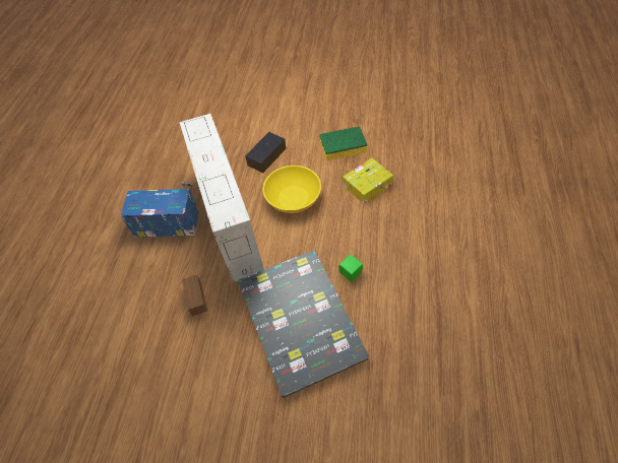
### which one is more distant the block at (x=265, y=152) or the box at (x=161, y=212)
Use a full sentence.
In terms of distance to the camera, between the block at (x=265, y=152) and the box at (x=161, y=212) the larger belongs to the block.

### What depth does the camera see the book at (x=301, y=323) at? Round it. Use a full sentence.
Relative to the camera, the book at (x=301, y=323) sits at a depth of 77 centimeters.

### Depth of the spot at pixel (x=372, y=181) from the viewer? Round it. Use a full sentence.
Measured from the camera, the spot at pixel (x=372, y=181) is 92 centimeters away.

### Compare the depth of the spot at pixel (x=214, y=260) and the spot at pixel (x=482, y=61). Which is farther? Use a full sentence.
Between the spot at pixel (x=214, y=260) and the spot at pixel (x=482, y=61), the more distant from the lens is the spot at pixel (x=482, y=61).

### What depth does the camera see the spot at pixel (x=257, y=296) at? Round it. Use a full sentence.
Seen from the camera, the spot at pixel (x=257, y=296) lies at a depth of 80 centimeters.

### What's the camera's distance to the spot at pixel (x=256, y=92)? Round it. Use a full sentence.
The distance from the camera to the spot at pixel (x=256, y=92) comes out to 115 centimeters.

